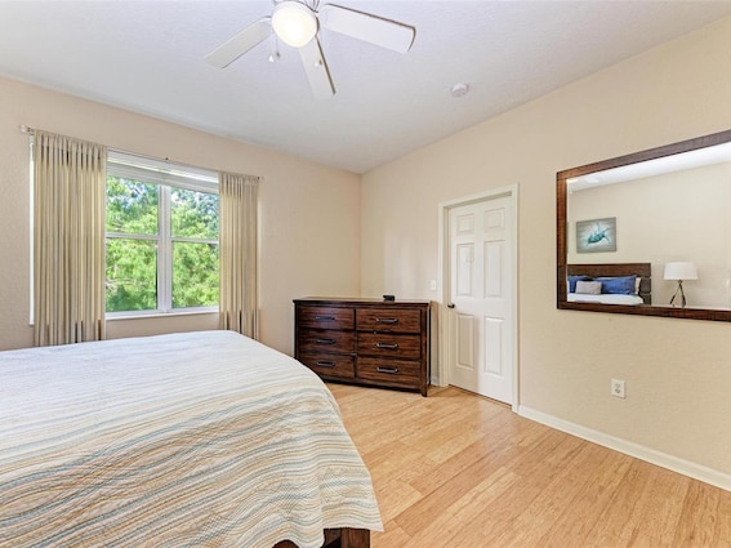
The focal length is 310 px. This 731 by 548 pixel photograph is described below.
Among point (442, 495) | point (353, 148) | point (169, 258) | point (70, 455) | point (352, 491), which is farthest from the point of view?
point (353, 148)

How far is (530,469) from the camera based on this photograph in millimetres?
1901

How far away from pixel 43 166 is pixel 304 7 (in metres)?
2.37

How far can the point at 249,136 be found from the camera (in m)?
3.11

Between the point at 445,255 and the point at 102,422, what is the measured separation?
298 centimetres

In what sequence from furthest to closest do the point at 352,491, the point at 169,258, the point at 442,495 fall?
the point at 169,258 > the point at 442,495 > the point at 352,491

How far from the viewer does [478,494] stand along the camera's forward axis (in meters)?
1.69

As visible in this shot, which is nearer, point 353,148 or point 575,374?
point 575,374

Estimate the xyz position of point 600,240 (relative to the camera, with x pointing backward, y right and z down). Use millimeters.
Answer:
(-2230, 1665, -239)

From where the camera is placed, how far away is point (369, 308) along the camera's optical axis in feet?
10.6

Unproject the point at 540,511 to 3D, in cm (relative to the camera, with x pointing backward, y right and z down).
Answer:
(-157, 88, 119)

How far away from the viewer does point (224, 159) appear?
3.13m

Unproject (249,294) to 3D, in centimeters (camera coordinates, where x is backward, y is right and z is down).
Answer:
(-325, -123, 22)

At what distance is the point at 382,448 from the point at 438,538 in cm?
74

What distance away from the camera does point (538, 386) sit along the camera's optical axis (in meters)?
2.54

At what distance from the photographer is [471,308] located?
10.4 ft

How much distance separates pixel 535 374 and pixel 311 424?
213 centimetres

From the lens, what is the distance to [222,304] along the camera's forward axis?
307 centimetres

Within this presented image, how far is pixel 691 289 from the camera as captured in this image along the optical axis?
73.4 inches

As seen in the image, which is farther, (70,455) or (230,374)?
(230,374)

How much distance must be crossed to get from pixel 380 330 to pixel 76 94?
126 inches

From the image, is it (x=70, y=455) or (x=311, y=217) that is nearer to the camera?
(x=70, y=455)

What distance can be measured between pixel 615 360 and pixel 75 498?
9.15 feet
